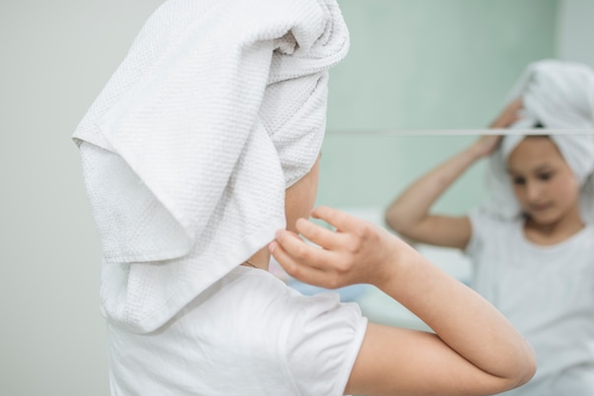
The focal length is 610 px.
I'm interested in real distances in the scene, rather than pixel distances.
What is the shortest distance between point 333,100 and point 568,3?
21.2 inches

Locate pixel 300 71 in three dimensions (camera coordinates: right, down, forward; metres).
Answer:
(0.00, -0.14, 0.68)

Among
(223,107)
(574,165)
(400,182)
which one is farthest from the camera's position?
(400,182)

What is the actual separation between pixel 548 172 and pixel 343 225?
739mm

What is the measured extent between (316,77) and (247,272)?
0.24 meters

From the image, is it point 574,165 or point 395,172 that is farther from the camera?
point 395,172

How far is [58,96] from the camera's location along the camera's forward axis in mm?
1382

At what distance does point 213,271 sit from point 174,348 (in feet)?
0.43

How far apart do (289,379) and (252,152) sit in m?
0.24

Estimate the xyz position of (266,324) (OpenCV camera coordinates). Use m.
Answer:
(-0.03, 0.13, 0.63)

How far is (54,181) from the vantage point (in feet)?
4.64

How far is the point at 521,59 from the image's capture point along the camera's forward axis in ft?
3.87

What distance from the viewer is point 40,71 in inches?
53.7

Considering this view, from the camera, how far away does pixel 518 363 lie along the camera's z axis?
68 cm

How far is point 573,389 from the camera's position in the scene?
116cm

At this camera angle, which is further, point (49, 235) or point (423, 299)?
point (49, 235)

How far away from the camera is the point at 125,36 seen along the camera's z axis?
4.67 feet

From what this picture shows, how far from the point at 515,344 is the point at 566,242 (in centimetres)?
56

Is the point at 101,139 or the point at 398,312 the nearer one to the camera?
the point at 101,139

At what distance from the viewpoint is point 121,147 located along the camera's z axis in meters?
0.58

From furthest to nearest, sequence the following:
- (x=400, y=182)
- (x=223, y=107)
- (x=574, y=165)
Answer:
(x=400, y=182) → (x=574, y=165) → (x=223, y=107)

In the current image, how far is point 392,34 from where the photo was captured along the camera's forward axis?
134 cm

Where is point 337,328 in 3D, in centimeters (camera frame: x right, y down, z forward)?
(4, 14, 64)
